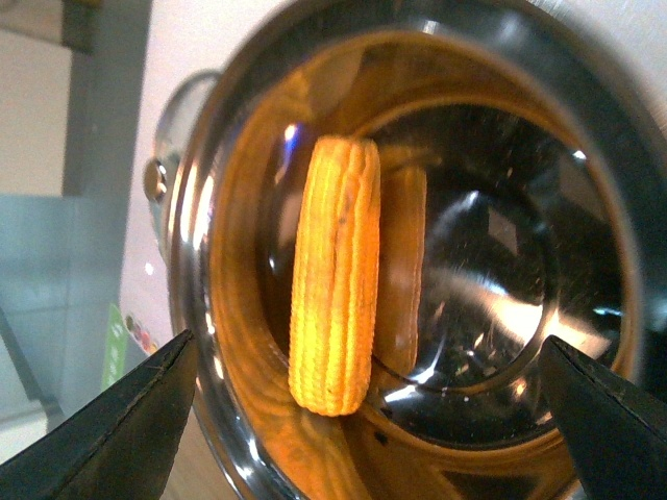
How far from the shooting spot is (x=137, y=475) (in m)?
0.076

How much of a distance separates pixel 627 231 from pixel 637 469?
0.057 metres

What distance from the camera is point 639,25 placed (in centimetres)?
19.5

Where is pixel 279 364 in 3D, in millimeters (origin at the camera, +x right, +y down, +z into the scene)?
(-33, 68, 256)

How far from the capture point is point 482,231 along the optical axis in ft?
0.718

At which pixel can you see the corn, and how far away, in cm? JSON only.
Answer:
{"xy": [336, 273], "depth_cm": 21.7}

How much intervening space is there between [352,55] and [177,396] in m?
0.143

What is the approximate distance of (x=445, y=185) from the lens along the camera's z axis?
0.230 m

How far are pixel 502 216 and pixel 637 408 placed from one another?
5.81 inches

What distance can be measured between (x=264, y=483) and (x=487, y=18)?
22.1 cm

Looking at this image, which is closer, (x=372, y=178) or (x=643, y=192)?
(x=643, y=192)

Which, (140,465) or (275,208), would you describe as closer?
(140,465)

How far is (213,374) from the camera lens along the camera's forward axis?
0.766ft

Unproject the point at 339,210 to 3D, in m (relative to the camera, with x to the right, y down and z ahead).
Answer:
(0.003, -0.023, 0.214)

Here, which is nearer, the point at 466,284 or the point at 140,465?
the point at 140,465

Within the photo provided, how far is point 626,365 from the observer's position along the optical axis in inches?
4.38

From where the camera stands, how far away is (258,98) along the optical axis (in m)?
0.203

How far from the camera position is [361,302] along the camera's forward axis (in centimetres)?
22.2
